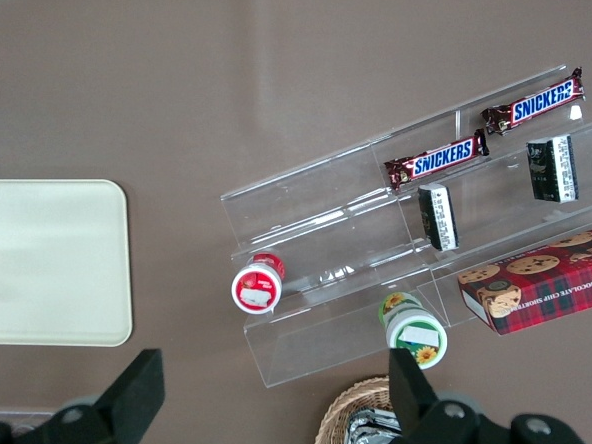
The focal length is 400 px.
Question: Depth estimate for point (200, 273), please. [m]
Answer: 0.604m.

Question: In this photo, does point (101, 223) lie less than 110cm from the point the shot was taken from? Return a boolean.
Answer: True

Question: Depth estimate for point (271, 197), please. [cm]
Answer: Somewhere near 57.9cm.

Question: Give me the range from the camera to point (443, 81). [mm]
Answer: 546mm from the camera.

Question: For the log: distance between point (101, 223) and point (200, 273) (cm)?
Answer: They're about 16.4cm apart.

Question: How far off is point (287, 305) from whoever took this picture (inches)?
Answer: I'd say 22.6in.

